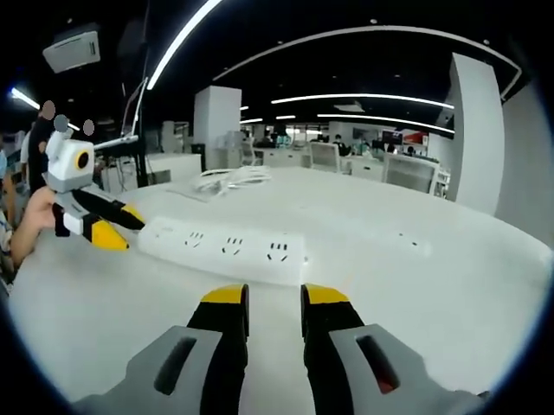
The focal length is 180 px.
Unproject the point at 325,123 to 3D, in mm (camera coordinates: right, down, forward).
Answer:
(1433, -2439, 4783)

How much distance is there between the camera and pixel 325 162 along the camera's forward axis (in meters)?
2.281

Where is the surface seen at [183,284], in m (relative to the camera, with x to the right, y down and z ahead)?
(-0.094, 0.079, 0.160)

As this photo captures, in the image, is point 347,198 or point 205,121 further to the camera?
point 205,121

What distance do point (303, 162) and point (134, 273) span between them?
8.738ft

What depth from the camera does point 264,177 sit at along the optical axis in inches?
22.47

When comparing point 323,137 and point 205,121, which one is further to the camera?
point 323,137

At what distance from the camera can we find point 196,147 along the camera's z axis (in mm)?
4470

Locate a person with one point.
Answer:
(39, 138)

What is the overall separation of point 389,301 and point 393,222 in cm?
23.1

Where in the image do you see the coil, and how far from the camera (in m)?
(230, 180), 0.468 m

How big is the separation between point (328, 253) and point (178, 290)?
0.182 metres

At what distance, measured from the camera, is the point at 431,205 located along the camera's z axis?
44.9 cm

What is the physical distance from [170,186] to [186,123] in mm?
5462

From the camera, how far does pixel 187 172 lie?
199.9cm

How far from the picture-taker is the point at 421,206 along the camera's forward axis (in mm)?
435

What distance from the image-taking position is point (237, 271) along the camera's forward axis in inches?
6.57

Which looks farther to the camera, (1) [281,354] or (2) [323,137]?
(2) [323,137]

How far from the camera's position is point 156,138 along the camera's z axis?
4482mm

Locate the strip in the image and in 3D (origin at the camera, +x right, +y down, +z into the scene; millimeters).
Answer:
(230,246), at (-46, 40, 182)
